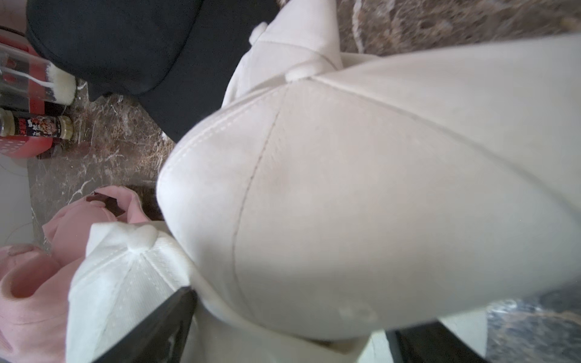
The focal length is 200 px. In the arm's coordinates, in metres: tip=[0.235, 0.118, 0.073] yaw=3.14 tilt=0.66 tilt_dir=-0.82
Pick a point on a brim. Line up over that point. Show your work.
Brim: at (186, 97)
Spot straight below the gripper: (331, 253)
Gap right in the image ~ -0.132 m
Gap up in the image ~ 0.123 m
Image right, in the arm's axes = (cos(yaw), sin(yaw)) = (cos(3.14), sin(3.14)) = (-1.000, 0.002)
Image up, in the arm's axes = (-sin(yaw), cos(yaw)) = (-0.002, -1.000)
Move = gap right * image right + gap up * image up = -0.132 * (-1.000, 0.002) + 0.123 * (-0.002, -1.000) = (0.132, -0.123) m
Target = tip + move = (0.235, 0.118) + (0.132, -0.123) = (0.367, -0.005) m
Length of the move = sqrt(0.132**2 + (-0.123)**2) = 0.180 m
Lined up before moving (within 0.02 m)? 0.180 >= 0.02, so no
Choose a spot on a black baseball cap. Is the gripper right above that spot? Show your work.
Black baseball cap: at (158, 50)
Spot straight below the gripper: (331, 253)
Gap right in the image ~ -0.137 m
Gap up in the image ~ 0.154 m
Image right, in the arm's axes = (cos(yaw), sin(yaw)) = (cos(3.14), sin(3.14)) = (-1.000, 0.002)
Image up, in the arm's axes = (-sin(yaw), cos(yaw)) = (-0.002, -1.000)
Move = gap right * image right + gap up * image up = -0.137 * (-1.000, 0.002) + 0.154 * (-0.002, -1.000) = (0.137, -0.154) m
Target = tip + move = (0.235, 0.118) + (0.137, -0.154) = (0.372, -0.036) m
Length of the move = sqrt(0.137**2 + (-0.154)**2) = 0.206 m
Lined up (within 0.02 m)? 0.206 >= 0.02, so no
